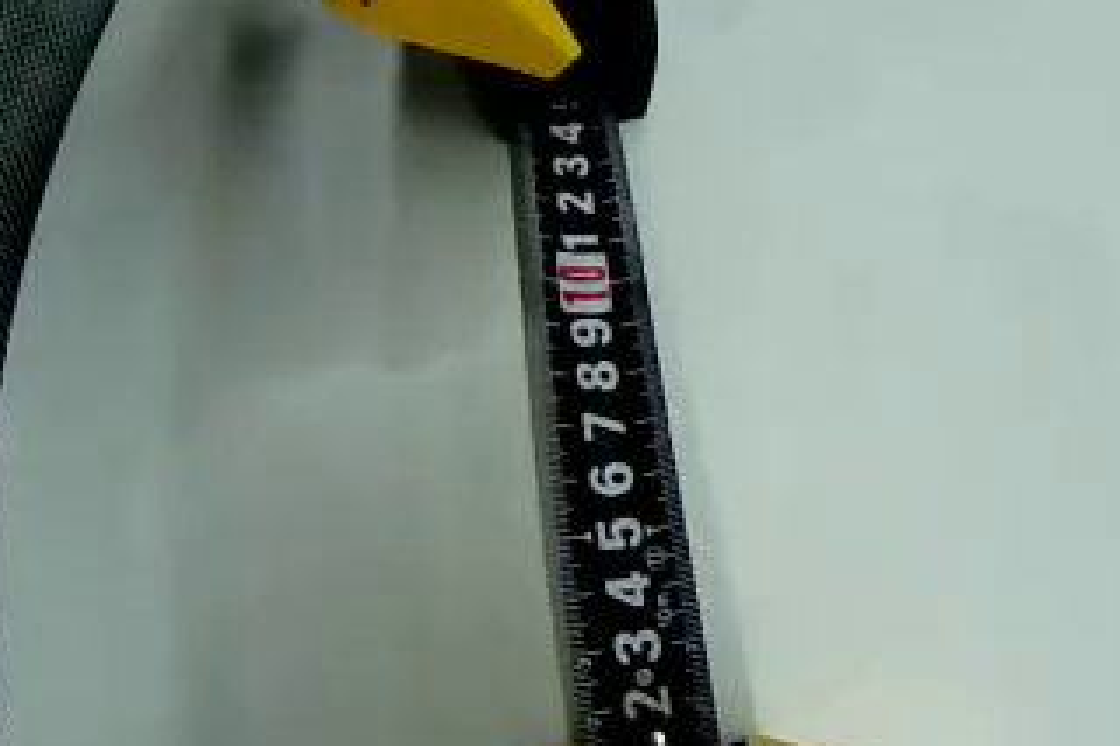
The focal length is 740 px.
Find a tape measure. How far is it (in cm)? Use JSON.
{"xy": [645, 719], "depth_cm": 11.2}
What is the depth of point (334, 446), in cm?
14.5
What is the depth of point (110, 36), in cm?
19.9
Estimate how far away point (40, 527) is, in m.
0.140
